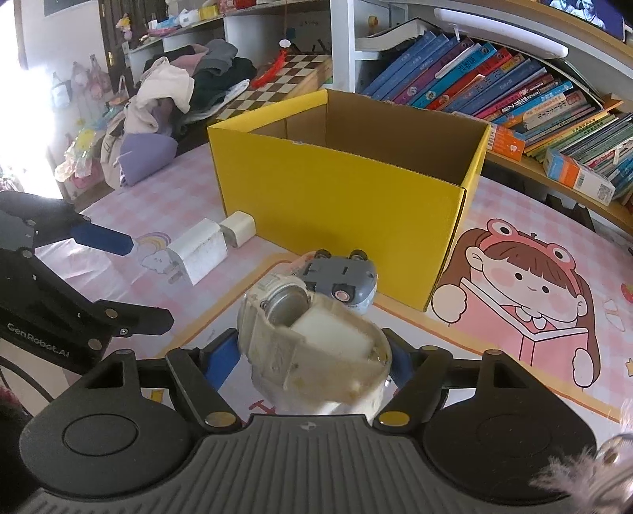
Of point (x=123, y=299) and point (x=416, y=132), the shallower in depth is point (x=123, y=299).
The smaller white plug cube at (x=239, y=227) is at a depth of 29.6 centimeters.
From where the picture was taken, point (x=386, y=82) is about 51.9 centimeters away.
